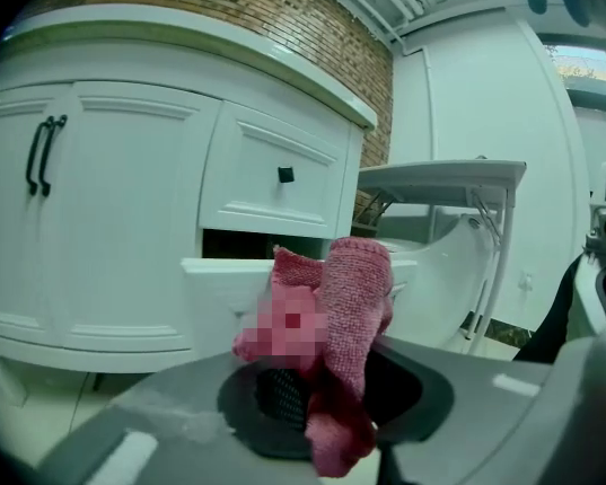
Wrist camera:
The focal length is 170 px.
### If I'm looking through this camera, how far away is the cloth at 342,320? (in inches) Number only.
2.6

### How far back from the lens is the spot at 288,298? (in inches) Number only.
3.1

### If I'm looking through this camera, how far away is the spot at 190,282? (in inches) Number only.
3.2

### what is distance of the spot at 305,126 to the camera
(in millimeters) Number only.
326

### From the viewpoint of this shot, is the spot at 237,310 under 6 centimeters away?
No.

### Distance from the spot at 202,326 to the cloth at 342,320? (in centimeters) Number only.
8.0

